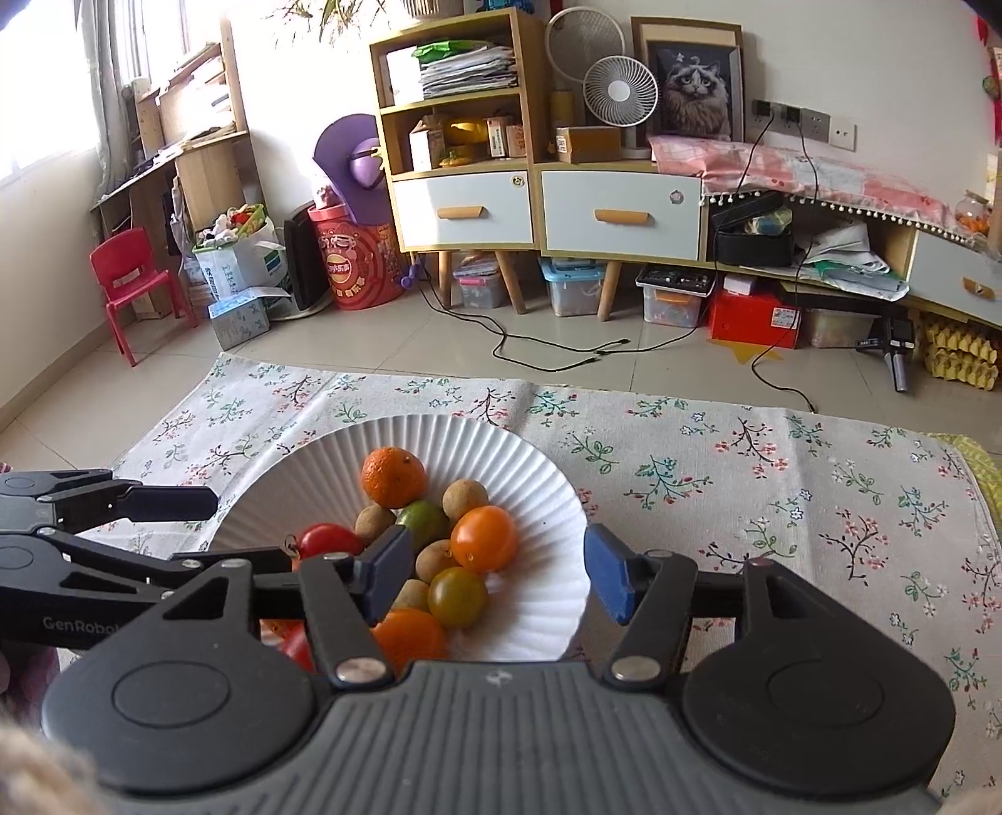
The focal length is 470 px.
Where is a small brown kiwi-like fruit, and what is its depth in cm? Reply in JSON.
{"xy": [464, 493], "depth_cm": 24.3}
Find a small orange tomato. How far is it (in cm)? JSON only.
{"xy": [485, 541], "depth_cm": 21.3}
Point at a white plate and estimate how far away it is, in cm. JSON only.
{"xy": [537, 598], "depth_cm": 20.3}
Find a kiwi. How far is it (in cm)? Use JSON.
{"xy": [370, 516], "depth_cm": 25.0}
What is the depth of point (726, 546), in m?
0.237
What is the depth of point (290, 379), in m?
0.447
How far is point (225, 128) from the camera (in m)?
1.275
